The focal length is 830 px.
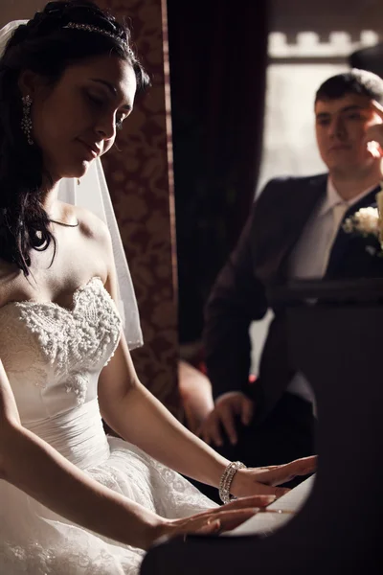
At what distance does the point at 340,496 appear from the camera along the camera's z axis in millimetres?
978

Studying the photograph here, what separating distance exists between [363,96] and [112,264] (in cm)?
179

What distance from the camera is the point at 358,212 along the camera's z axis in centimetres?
323

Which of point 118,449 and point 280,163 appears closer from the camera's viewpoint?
point 118,449

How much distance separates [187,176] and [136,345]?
358 cm

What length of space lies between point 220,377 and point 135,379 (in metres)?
1.62

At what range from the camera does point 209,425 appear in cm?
313

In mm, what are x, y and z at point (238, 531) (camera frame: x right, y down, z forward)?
(59, 306, 1036)

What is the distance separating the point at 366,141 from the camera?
329cm

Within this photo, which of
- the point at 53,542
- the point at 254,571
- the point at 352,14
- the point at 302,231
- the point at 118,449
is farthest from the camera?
the point at 352,14

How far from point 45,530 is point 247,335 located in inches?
79.9

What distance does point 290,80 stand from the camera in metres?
5.71

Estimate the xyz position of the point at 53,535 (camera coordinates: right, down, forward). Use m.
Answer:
(-0.24, 0.44, 1.46)

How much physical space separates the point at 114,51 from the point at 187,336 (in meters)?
4.09

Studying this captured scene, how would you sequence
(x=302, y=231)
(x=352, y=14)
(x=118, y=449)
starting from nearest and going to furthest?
(x=118, y=449), (x=302, y=231), (x=352, y=14)

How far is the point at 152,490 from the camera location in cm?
173

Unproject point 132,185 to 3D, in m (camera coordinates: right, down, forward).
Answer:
(-0.19, -0.33, 2.70)

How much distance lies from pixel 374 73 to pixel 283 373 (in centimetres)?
140

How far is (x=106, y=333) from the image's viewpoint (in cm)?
171

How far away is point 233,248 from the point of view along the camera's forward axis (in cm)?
564

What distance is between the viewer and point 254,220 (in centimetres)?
360

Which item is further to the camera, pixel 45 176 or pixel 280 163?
pixel 280 163

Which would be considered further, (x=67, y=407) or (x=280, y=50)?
(x=280, y=50)
